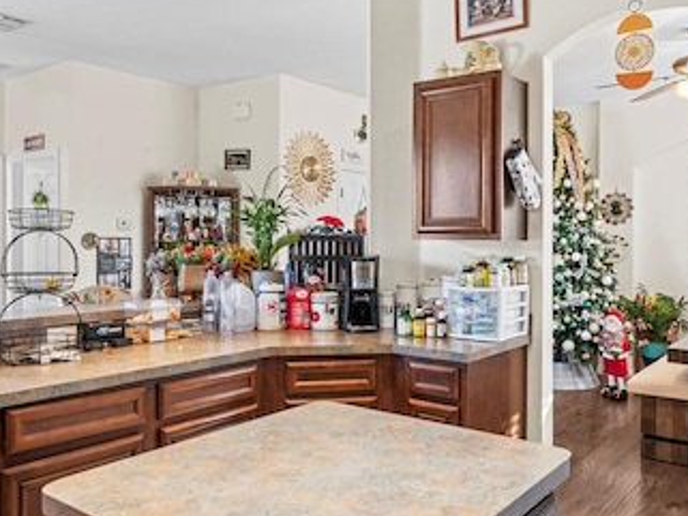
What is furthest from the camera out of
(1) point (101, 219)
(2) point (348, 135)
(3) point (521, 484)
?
(2) point (348, 135)

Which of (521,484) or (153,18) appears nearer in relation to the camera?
(521,484)

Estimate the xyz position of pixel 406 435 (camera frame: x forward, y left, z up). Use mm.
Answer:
(1560, -152, -423)

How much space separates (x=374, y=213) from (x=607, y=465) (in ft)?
6.81

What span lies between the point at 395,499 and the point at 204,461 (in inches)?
17.5

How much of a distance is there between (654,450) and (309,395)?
240cm

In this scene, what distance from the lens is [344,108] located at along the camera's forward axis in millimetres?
6828

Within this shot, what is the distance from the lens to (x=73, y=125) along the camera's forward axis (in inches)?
220

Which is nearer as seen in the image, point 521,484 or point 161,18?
point 521,484

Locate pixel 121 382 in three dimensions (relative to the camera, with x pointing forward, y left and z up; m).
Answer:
(2.32, 0.77, -0.43)

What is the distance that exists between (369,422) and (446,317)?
1502mm

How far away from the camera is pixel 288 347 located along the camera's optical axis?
9.59 feet

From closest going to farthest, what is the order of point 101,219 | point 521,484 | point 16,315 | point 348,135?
1. point 521,484
2. point 16,315
3. point 101,219
4. point 348,135

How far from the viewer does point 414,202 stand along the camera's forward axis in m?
3.41

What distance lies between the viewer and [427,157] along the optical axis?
3316mm

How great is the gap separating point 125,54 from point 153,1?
135cm

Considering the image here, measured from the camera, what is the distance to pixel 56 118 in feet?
18.8

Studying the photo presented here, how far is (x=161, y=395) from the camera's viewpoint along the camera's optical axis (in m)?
2.46

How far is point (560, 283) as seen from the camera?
591 centimetres

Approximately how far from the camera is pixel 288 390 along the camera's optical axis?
2.96 m

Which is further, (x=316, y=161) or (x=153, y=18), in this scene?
(x=316, y=161)

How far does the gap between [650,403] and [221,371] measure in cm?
279

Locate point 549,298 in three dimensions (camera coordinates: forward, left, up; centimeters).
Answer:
(324, -105, -20)
